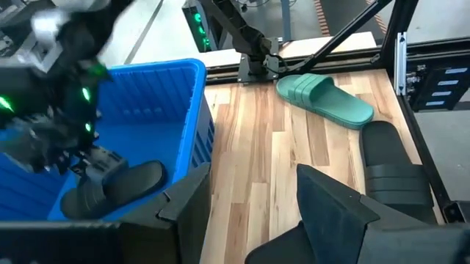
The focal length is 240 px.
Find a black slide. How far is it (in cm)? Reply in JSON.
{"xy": [92, 200], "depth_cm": 53.1}
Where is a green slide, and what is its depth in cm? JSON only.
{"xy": [307, 90], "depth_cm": 60.8}
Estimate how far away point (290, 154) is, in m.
0.579
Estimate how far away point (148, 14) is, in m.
3.351
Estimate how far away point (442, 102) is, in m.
0.732
